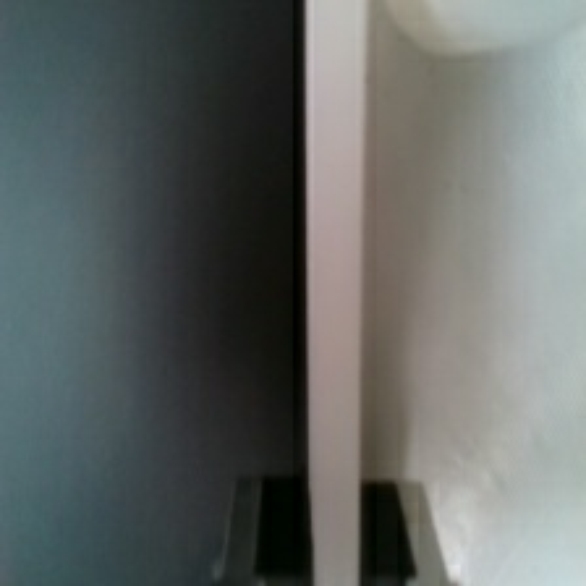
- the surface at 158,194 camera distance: 97 millimeters
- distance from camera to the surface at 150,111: 94 millimeters
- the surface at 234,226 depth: 98 millimeters
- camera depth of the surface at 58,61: 96 millimeters
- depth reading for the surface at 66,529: 114 millimeters
